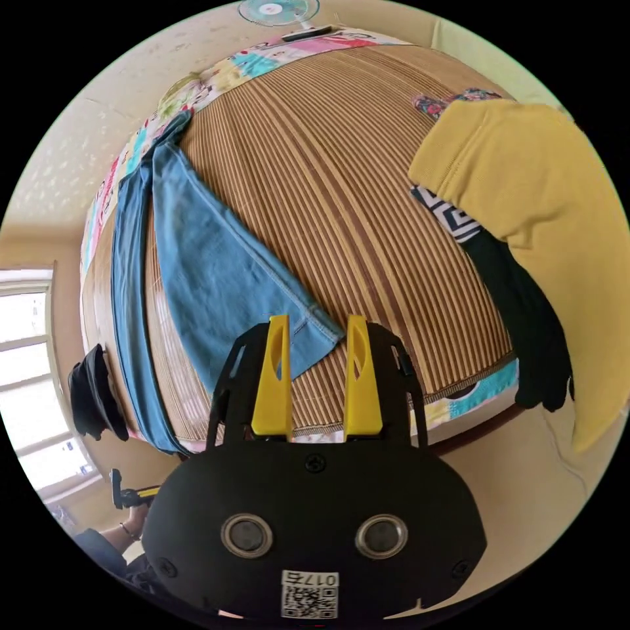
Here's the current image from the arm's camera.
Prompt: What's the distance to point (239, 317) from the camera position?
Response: Around 217 mm.

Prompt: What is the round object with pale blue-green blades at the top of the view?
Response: An electric fan

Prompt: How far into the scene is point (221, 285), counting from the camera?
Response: Around 222 mm.

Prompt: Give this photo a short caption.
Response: Gripper over clothes on a bed

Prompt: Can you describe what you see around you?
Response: A black gripper with yellow fingers is held over a bed covered with a brown striped mat, with colourful patterned bedding showing at its edges. A blue garment lies on the left of the mat, and yellow and dark garments are on the right. There is a bright window on the left, and part of a person's arm is visible near it with another yellow and black device.

